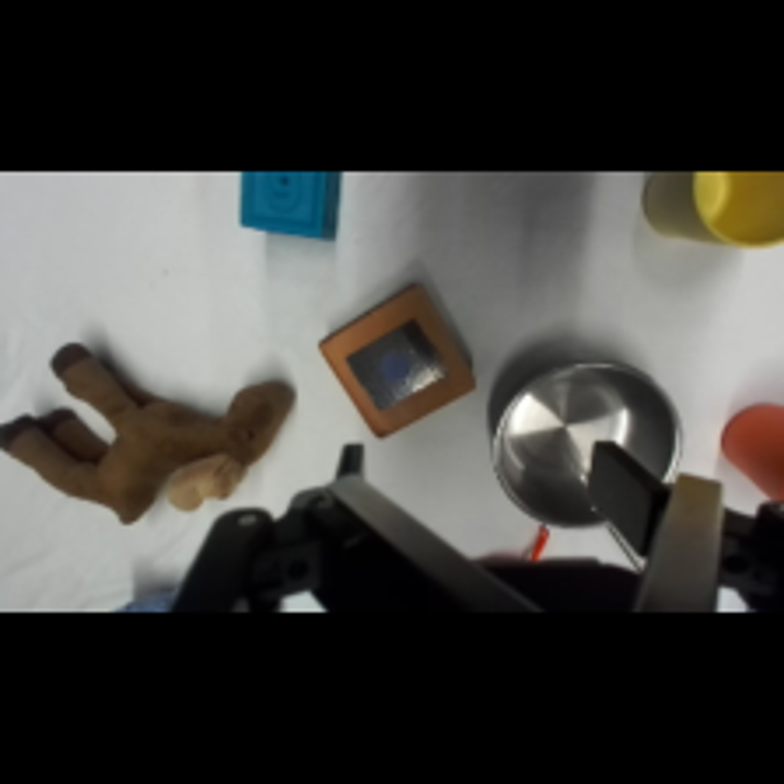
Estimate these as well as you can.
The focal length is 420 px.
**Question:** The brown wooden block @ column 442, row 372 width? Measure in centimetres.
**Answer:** 8.5 centimetres

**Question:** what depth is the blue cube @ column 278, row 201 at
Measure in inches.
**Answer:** 11.0 inches

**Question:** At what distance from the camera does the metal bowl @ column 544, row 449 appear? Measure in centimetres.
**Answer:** 35.5 centimetres

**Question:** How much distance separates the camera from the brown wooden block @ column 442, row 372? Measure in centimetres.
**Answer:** 31.3 centimetres

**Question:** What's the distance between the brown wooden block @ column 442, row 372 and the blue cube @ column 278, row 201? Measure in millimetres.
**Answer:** 162 millimetres

